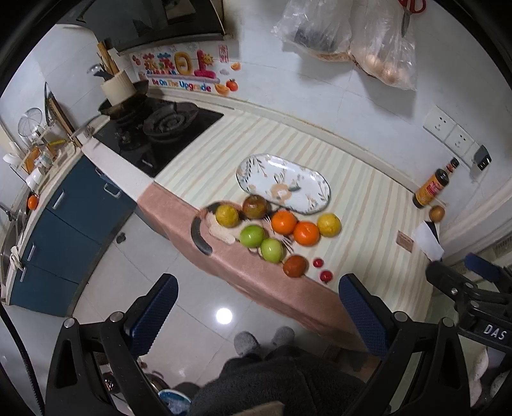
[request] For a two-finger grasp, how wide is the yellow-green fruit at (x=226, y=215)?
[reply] That'd be about 2.3 in.
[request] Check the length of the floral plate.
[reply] 11.1 in, roughly.
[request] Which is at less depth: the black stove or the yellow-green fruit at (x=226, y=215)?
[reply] That would be the yellow-green fruit.
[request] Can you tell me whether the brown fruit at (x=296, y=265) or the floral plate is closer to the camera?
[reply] Closer: the brown fruit
